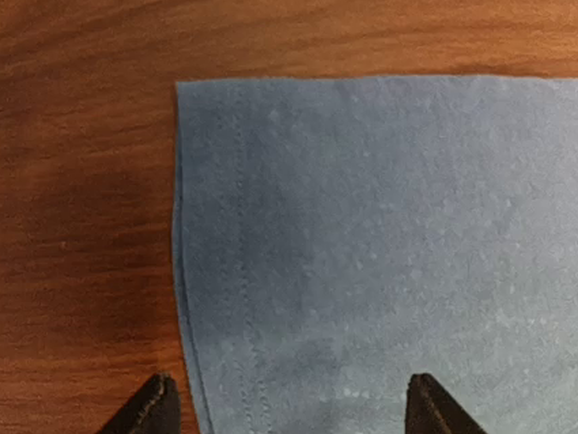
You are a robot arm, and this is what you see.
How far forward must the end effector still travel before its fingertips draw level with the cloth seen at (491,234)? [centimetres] 6.4 cm
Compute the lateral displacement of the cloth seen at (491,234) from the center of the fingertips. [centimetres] 7.1 cm to the right
